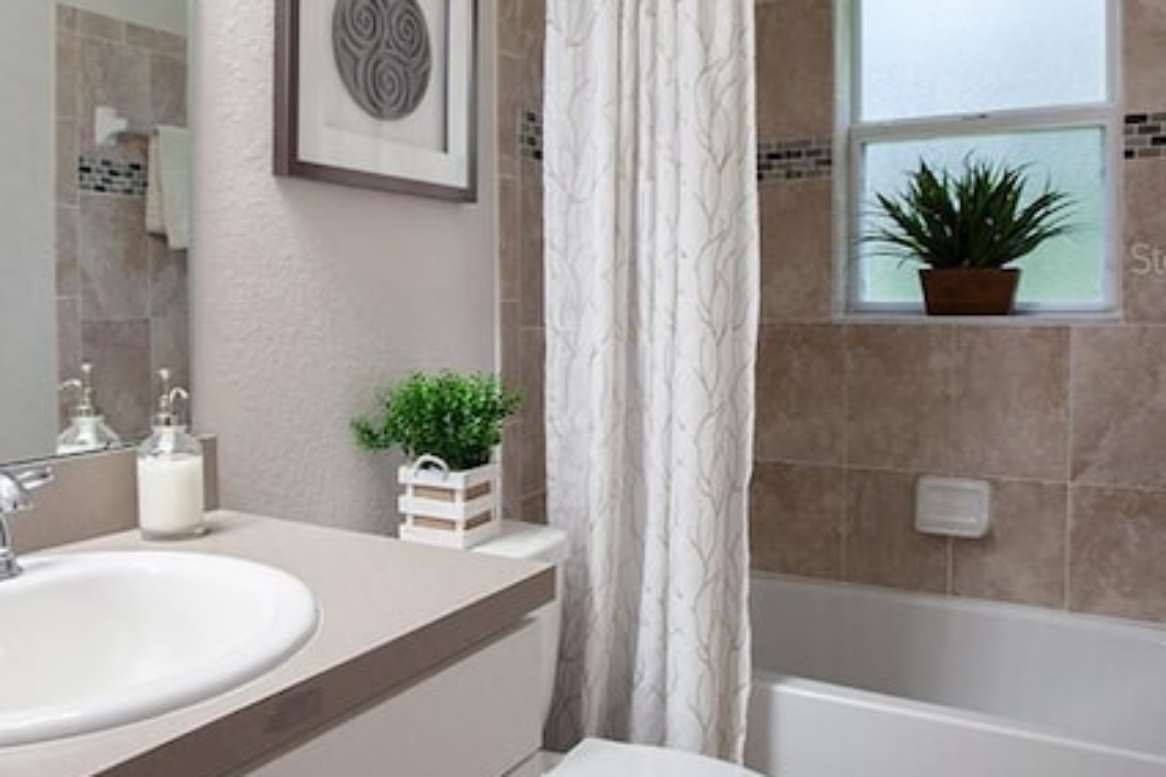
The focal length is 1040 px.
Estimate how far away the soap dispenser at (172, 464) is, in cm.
130.7
